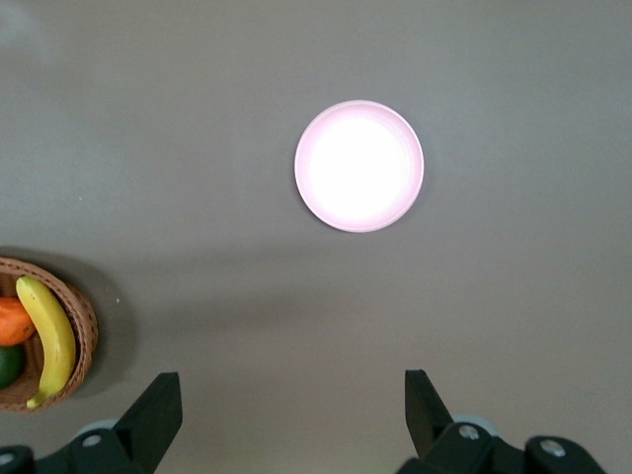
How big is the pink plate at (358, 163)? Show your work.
Real size ~ 19.9 cm
Opposite edges: (359, 101), (359, 231)
Apparent size = 231 - 101 = 130 px
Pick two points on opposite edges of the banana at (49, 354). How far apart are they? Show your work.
Real size ~ 16.9 cm
Opposite edges: (42, 284), (53, 395)
Apparent size = sqrt((53 - 42)**2 + (395 - 284)**2) = 112 px
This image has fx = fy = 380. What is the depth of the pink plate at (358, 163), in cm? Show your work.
Distance = focal length * real size / apparent size = 380 * 19.9 / 130 = 58.2 cm
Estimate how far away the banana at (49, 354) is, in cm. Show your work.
Distance = focal length * real size / apparent size = 380 * 16.9 / 112 = 57.3 cm
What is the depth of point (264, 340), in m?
0.648
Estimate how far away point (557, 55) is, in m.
0.581
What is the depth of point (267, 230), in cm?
62.5
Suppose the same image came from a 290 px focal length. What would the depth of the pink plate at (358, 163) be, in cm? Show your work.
Distance = focal length * real size / apparent size = 290 * 19.9 / 130 = 44.4 cm
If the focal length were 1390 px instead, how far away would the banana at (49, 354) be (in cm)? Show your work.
Distance = focal length * real size / apparent size = 1390 * 16.9 / 112 = 209.7 cm
